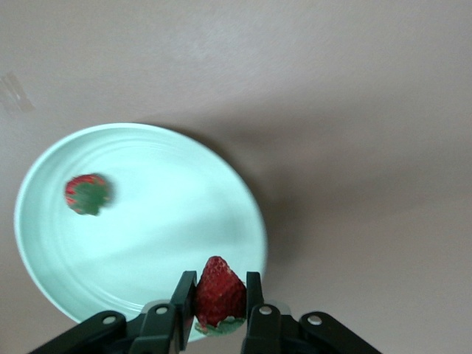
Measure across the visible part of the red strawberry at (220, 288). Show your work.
True size ≈ 3.8 cm
Endpoints: (220, 257), (220, 334)
Apparent size = 334 - 257 = 77 px
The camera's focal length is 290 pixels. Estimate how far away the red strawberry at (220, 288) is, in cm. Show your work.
Depth = focal length · true size / apparent size = 290 · 3.8 / 77 = 14.3 cm
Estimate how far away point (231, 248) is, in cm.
24.2
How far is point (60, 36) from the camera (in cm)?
20.5
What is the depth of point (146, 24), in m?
0.20
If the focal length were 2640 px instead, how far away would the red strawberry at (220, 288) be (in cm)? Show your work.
Depth = focal length · true size / apparent size = 2640 · 3.8 / 77 = 130.3 cm
